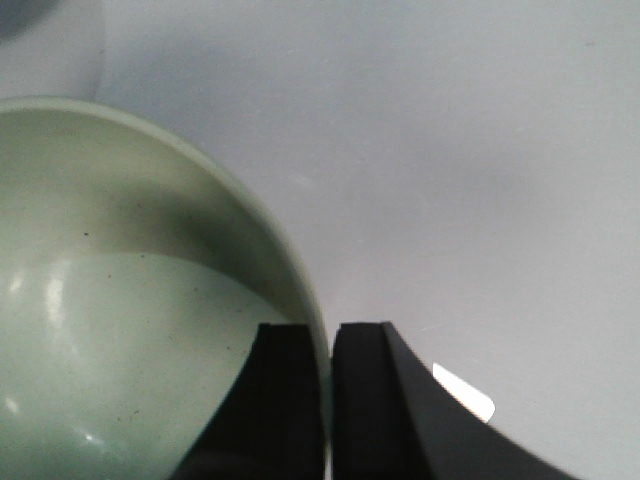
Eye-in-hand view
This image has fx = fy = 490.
**Camera distance of point <119, 181>, in inches?**
Somewhere near 6.0 in.

**Could you check which is nearer to the camera, point <150, 428> or point <270, 142>?**
The nearer one is point <150, 428>.

**Depth reading at point <498, 136>, in inches?**
It's about 8.1 in away.

**Figure out the depth difference between point <438, 318> and the closer point <81, 293>
Report lengths in inches.**
1.9 in.

**How far is point <223, 266> from me, looking through this camera, in inches?**
Close to 6.4 in.

**Any idea how far point <498, 136> is from point <270, 142>, in inches?**
3.8 in

